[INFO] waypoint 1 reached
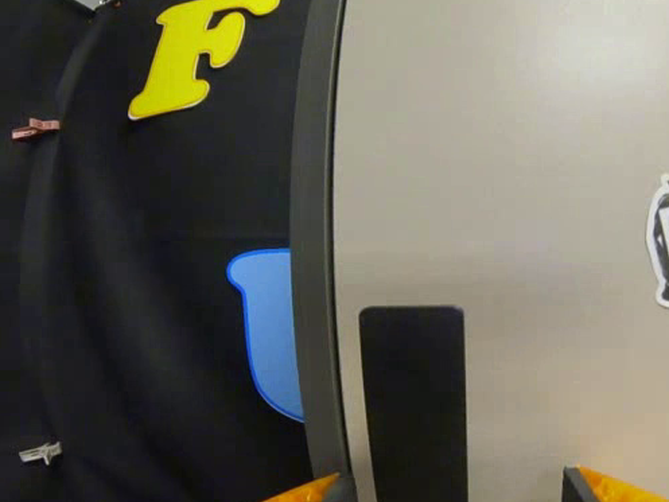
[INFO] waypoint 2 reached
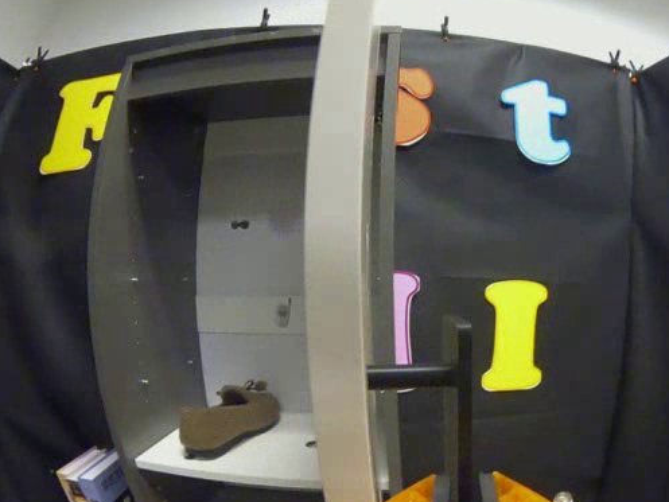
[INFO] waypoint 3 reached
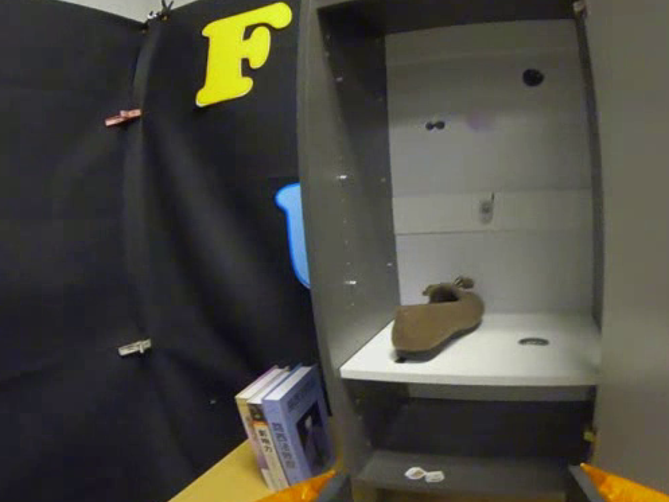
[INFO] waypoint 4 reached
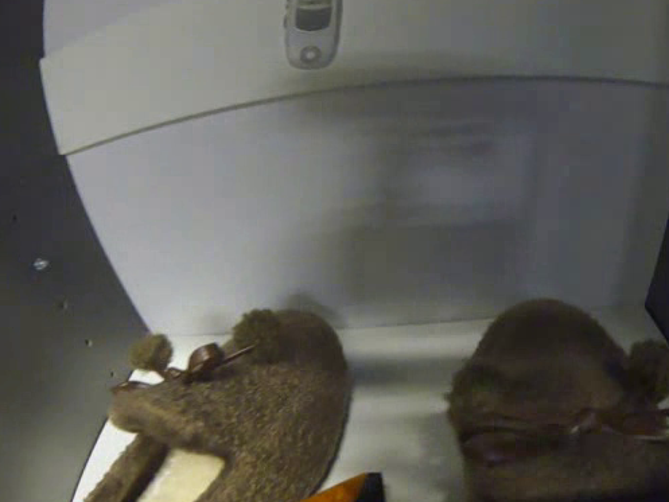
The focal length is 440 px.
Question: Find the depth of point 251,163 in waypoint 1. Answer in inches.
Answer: around 27in

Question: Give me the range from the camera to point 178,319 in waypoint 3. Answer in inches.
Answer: around 43in

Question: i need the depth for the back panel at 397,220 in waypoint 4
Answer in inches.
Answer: around 9in

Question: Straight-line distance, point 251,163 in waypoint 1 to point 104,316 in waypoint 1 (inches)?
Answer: around 16in

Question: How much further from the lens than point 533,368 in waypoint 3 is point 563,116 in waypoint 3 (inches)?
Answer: around 6in

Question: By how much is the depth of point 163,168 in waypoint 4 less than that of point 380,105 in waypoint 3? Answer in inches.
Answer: 19in

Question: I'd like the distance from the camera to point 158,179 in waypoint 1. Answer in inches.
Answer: around 29in

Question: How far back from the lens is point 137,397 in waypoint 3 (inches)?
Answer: around 42in

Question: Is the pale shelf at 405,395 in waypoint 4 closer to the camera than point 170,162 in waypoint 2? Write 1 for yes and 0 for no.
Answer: 1

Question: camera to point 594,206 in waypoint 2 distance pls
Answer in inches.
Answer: around 40in

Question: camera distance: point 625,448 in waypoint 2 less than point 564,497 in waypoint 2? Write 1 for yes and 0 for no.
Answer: 0

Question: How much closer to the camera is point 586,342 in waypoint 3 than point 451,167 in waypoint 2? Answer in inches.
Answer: 20in

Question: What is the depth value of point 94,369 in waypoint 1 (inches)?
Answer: around 28in

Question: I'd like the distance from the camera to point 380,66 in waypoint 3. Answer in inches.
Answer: around 28in

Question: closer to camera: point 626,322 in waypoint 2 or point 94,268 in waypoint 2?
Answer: point 94,268 in waypoint 2

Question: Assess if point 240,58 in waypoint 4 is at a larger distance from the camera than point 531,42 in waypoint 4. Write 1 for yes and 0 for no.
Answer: 1

